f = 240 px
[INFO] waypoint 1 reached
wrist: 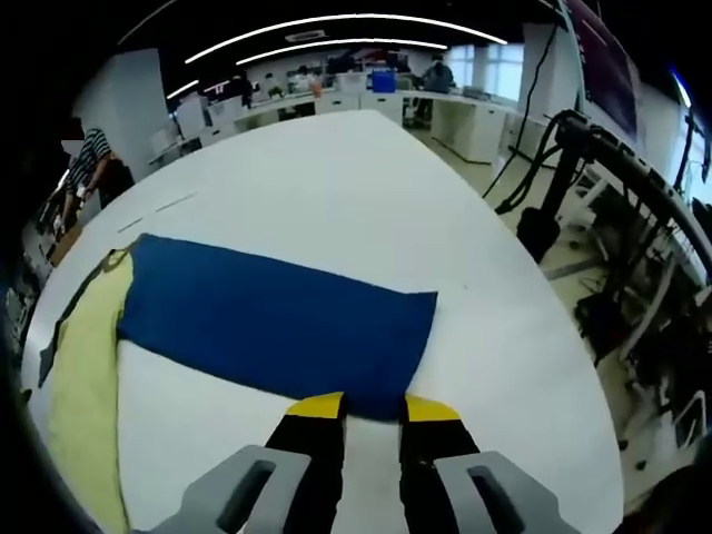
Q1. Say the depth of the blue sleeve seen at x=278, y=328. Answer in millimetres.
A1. 163 mm

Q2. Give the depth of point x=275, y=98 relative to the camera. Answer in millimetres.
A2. 3405 mm

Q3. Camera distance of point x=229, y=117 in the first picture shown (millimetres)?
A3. 1509 mm

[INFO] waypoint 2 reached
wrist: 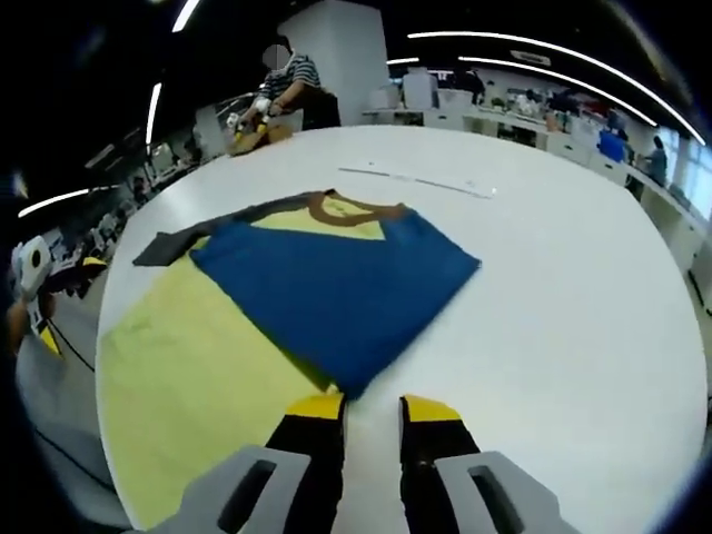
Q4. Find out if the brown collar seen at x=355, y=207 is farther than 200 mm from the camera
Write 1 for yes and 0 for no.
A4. 1

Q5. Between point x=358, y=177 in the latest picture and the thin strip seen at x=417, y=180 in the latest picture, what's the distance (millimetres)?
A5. 101 mm

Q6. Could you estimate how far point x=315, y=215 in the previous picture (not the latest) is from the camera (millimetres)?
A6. 268 mm

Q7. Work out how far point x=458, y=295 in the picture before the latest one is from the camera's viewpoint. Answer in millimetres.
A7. 185 mm

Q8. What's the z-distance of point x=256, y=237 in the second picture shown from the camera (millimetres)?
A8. 249 mm

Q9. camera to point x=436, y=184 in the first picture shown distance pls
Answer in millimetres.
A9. 314 mm

